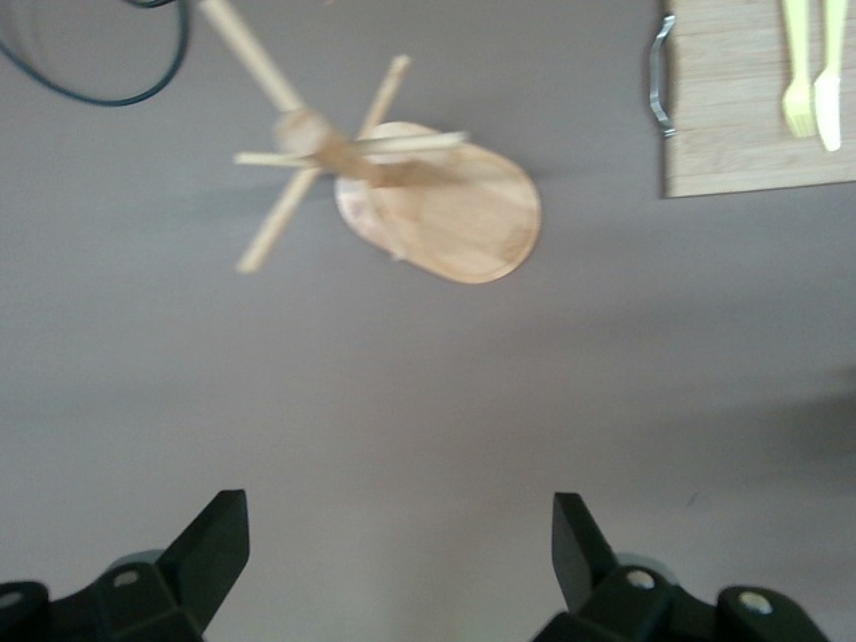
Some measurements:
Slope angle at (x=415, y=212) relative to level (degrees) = 0
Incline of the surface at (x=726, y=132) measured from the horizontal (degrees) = 2
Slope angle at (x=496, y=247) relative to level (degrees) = 1
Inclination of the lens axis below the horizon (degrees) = 79
